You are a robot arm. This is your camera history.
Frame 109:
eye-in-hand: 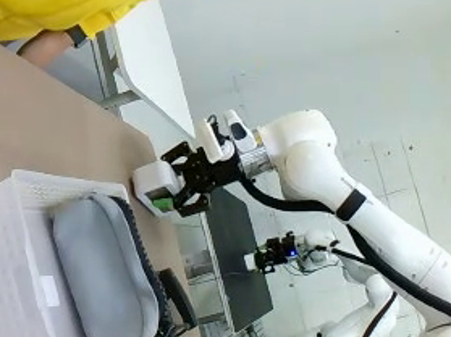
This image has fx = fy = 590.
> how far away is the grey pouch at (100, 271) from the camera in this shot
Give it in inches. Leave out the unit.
25.5
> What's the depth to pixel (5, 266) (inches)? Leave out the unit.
18.9
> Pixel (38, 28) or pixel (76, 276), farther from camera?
pixel (38, 28)
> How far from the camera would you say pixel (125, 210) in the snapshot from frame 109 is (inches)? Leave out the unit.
27.1
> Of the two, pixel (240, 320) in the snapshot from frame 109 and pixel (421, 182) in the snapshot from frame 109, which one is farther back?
pixel (421, 182) in the snapshot from frame 109
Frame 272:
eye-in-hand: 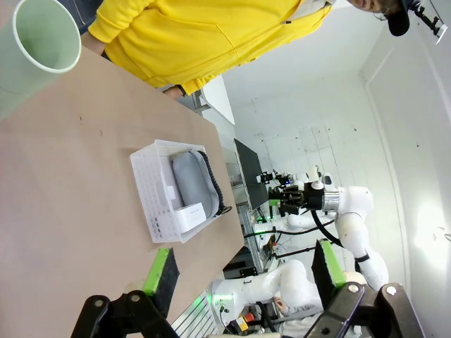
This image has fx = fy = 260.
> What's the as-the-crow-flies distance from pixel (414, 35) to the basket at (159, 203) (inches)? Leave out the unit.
109.3
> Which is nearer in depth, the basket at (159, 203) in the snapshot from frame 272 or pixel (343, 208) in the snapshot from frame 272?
basket at (159, 203) in the snapshot from frame 272
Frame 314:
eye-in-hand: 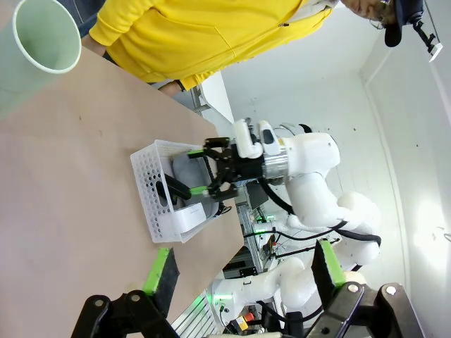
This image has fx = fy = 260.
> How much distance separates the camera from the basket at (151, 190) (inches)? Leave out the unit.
19.8
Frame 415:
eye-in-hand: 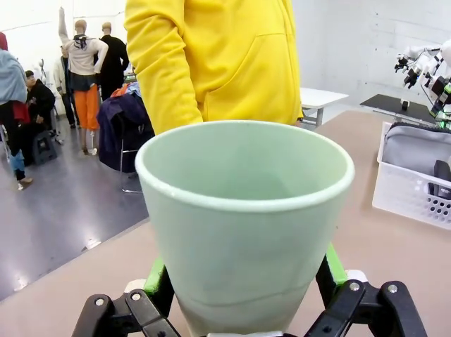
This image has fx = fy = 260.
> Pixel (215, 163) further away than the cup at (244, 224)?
yes
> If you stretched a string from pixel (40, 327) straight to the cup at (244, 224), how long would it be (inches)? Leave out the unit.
9.5
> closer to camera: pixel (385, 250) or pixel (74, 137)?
pixel (385, 250)
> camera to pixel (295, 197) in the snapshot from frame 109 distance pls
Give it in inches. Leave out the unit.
40.1
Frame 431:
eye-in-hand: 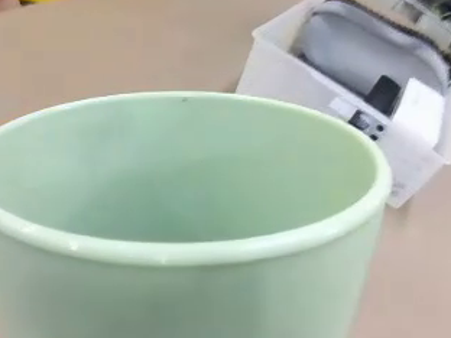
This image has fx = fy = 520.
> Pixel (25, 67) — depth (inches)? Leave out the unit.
16.7
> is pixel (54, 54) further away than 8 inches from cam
yes
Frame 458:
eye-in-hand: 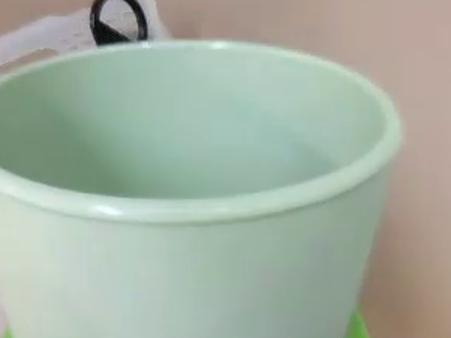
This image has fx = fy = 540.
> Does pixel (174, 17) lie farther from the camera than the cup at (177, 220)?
yes
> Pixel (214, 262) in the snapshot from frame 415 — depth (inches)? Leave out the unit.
3.1
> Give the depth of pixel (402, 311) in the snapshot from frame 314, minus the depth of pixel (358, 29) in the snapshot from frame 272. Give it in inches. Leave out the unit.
-85.3
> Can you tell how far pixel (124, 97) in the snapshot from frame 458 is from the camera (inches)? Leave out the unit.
5.2
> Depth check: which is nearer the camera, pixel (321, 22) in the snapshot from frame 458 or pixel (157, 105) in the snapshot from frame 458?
pixel (157, 105) in the snapshot from frame 458
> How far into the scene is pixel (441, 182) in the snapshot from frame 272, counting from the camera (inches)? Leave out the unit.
78.2
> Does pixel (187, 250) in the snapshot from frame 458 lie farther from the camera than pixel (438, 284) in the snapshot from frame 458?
no
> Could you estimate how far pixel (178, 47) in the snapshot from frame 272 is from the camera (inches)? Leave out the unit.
24.1
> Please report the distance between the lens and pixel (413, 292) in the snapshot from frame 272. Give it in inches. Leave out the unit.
105.2
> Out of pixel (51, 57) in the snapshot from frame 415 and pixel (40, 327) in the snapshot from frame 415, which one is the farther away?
pixel (51, 57) in the snapshot from frame 415
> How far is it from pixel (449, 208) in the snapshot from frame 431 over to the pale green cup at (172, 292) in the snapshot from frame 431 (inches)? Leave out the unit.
21.5
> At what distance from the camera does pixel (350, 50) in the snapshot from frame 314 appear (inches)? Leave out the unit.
103.6
